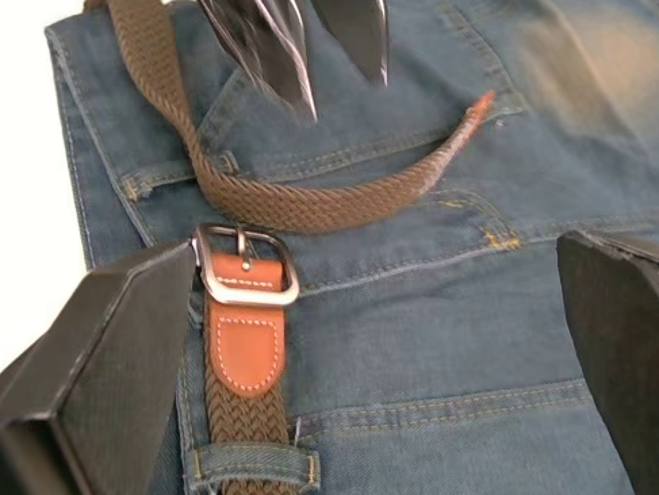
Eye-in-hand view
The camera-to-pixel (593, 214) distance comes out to 28 centimeters.
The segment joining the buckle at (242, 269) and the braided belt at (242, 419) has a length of 6 centimeters.
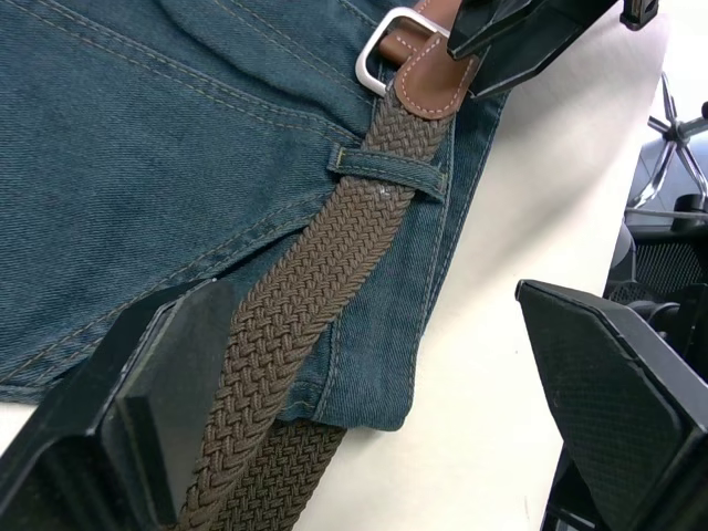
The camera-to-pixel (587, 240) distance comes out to 25 centimeters.
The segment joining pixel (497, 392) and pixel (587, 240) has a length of 11 centimeters.
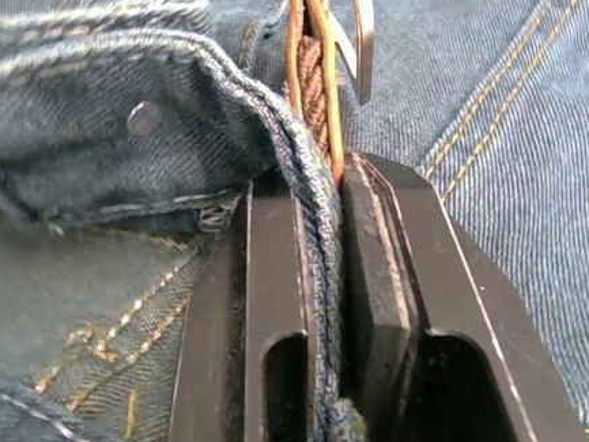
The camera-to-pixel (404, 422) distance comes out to 7 centimeters.
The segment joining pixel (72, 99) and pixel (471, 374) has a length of 7 centimeters.
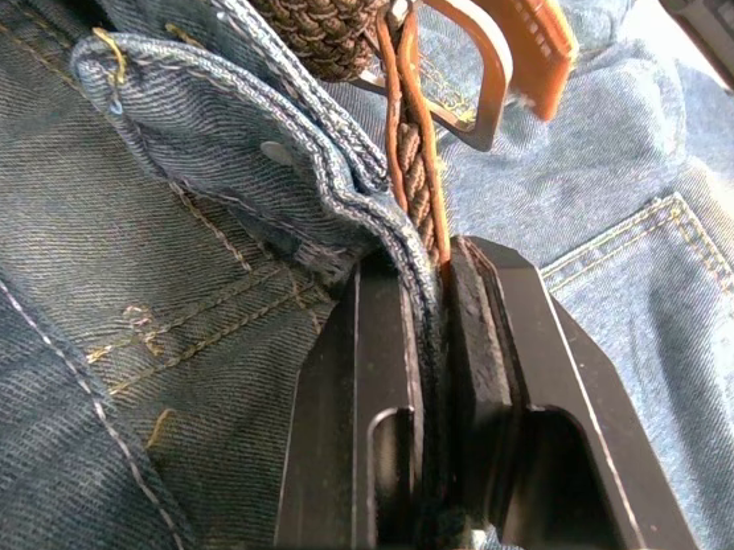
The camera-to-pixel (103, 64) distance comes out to 8 centimeters.
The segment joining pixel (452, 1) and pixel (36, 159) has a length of 9 centimeters.
